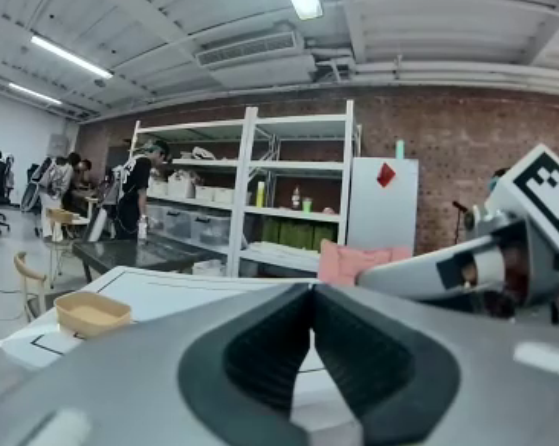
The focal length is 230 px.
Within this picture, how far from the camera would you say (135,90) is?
3693mm

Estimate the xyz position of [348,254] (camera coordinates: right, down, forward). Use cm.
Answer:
(47.6, 22.7, 157.5)

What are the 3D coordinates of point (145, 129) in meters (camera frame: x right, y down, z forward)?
(-1.911, -1.230, 2.849)

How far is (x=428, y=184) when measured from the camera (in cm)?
209.1

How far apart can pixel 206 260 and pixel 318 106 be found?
7.229 feet

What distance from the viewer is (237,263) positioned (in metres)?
2.256

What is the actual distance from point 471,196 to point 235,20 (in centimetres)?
308.6

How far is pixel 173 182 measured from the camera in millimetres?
2604

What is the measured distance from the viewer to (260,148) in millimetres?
2784

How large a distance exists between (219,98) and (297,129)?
1.682 m

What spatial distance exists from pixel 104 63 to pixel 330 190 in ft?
13.310

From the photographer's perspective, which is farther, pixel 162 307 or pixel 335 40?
pixel 335 40

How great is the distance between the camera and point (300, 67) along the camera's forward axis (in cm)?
213.9

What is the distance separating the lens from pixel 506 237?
119 mm

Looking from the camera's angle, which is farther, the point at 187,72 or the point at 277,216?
the point at 187,72

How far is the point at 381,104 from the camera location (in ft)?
7.264

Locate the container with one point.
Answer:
(95, 315)

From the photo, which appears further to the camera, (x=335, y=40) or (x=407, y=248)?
(x=335, y=40)
